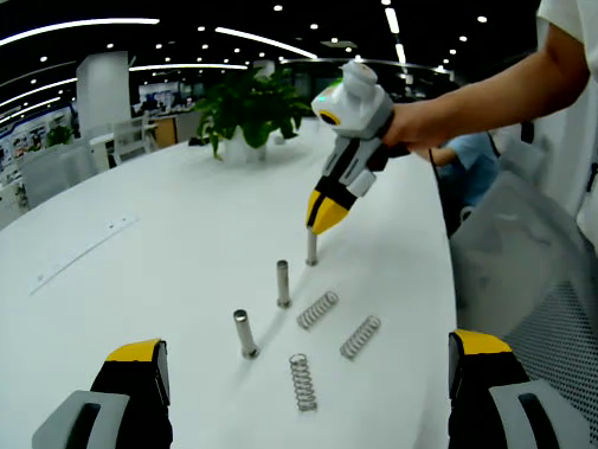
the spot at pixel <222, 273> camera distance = 31.8 cm
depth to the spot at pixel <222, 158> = 78.6 cm
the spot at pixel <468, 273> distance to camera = 30.8 cm
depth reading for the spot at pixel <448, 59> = 434.1 cm
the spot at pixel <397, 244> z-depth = 37.8 cm
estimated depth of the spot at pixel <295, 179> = 63.5 cm
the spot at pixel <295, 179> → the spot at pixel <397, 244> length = 33.9 cm
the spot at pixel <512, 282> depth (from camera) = 22.3 cm
